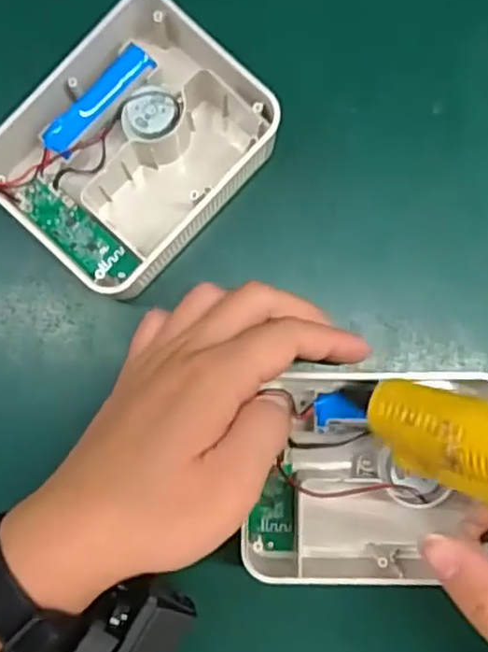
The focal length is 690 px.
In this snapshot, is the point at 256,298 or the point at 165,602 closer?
the point at 165,602

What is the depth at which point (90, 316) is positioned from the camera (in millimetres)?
365

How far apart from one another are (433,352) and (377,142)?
0.387ft

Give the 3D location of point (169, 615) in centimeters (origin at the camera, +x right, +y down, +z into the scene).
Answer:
(-3.2, 12.5, 29.3)

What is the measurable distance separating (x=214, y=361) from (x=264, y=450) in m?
0.043

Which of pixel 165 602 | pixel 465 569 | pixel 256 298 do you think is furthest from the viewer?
pixel 256 298

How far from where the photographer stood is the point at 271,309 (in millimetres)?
334

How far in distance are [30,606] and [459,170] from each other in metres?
0.301

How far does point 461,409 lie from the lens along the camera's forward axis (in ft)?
0.871

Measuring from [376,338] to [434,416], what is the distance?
103 millimetres

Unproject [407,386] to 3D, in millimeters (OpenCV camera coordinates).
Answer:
(69, 25, 290)

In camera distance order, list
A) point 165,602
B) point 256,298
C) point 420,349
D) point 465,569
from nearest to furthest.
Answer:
point 465,569 → point 165,602 → point 256,298 → point 420,349

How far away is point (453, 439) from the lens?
0.261 metres

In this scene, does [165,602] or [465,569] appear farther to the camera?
[165,602]

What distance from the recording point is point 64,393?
37.2cm

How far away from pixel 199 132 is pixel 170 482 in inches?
7.47

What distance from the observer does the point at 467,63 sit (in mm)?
382

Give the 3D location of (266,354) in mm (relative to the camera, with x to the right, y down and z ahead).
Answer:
(10, 13, 304)

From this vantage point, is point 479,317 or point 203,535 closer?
point 203,535

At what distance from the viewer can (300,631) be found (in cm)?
36.0

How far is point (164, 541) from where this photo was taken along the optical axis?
0.271 metres

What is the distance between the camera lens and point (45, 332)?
366 mm
